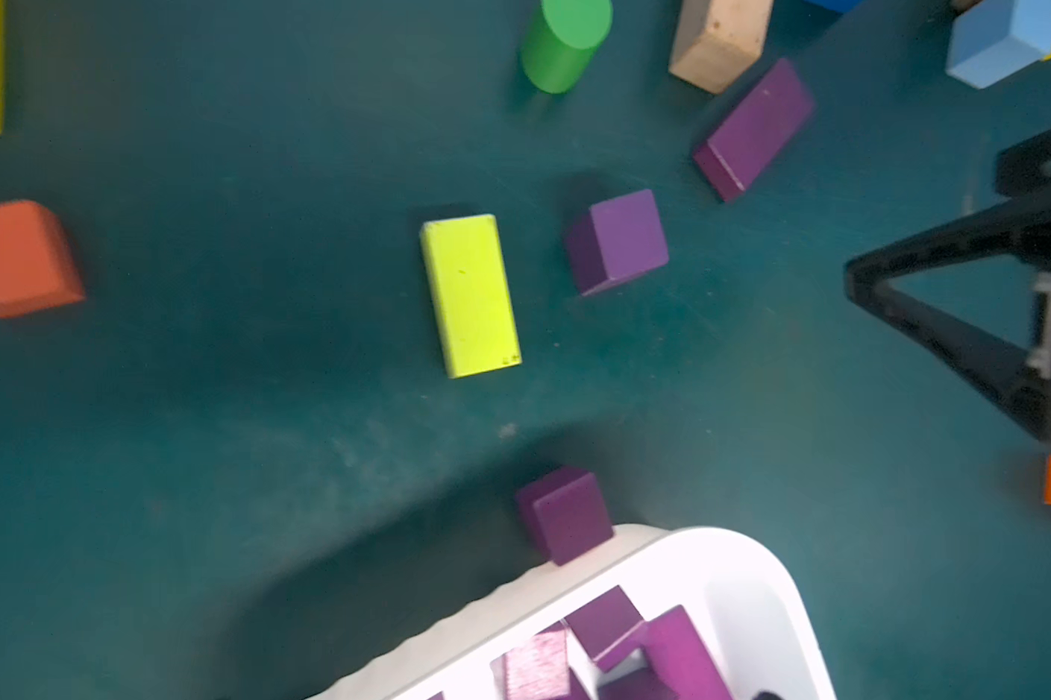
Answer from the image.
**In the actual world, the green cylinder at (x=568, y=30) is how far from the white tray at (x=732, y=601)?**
It's about 0.235 m.

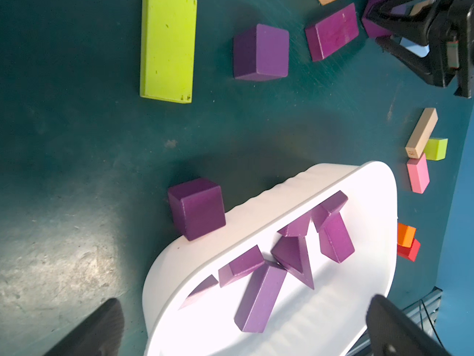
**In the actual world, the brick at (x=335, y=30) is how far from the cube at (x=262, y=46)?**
It's about 0.099 m.

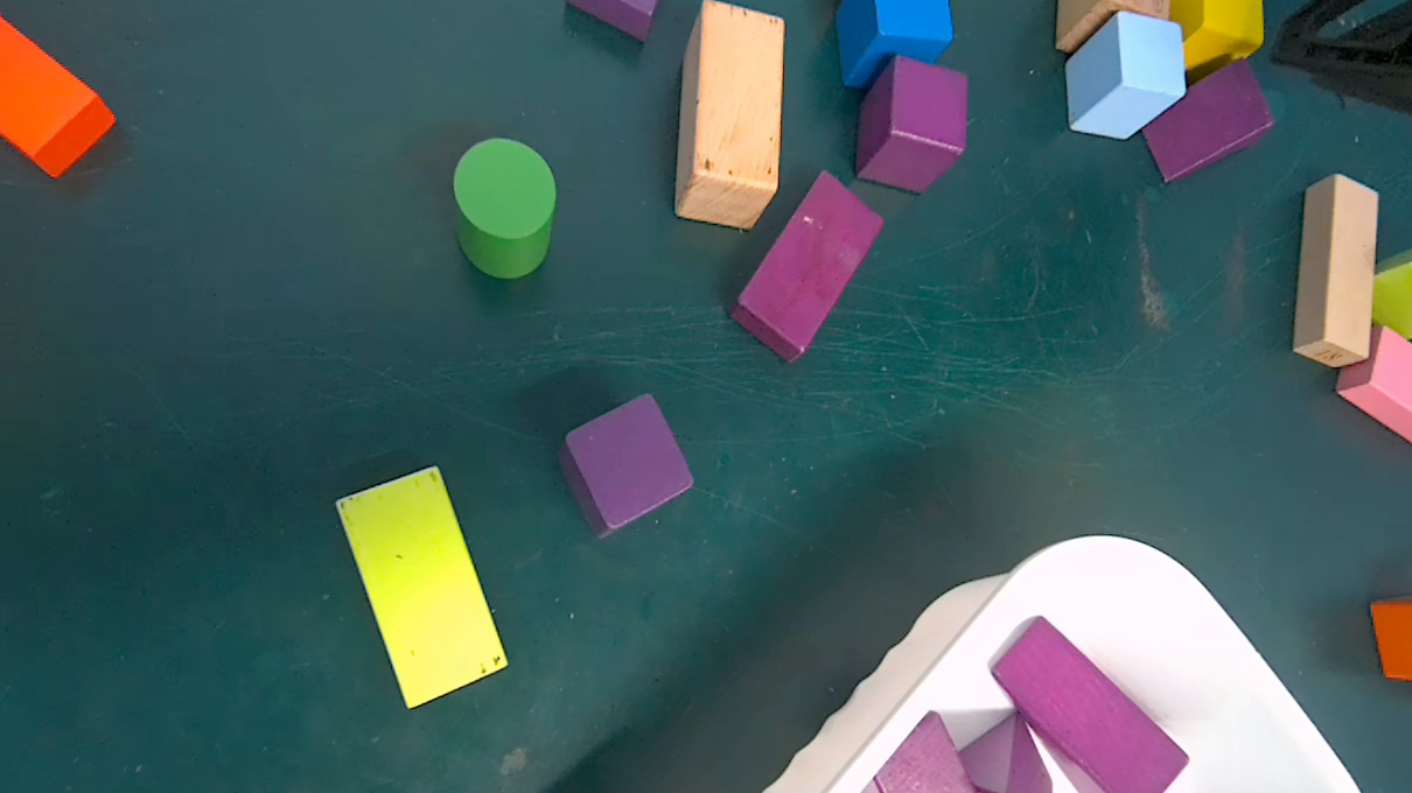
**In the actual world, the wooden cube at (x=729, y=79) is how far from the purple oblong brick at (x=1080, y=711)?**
It's about 0.231 m.

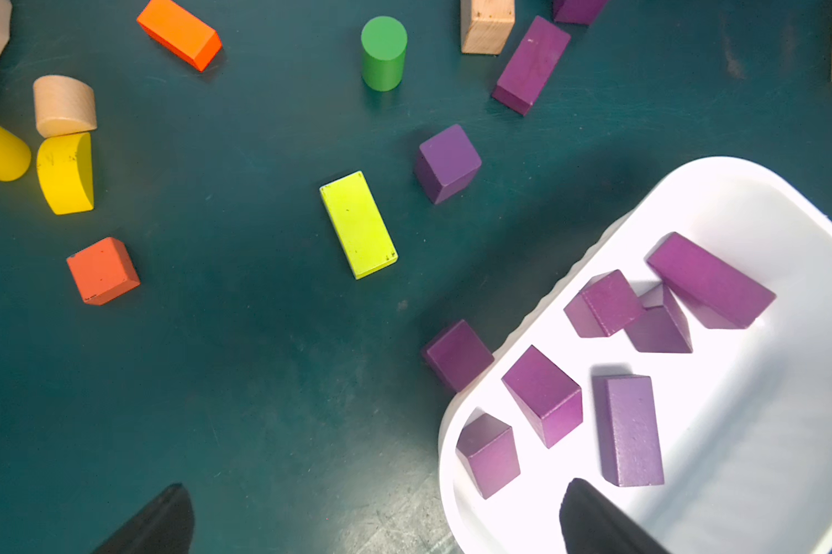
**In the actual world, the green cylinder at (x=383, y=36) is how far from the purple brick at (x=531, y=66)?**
It's about 0.104 m.

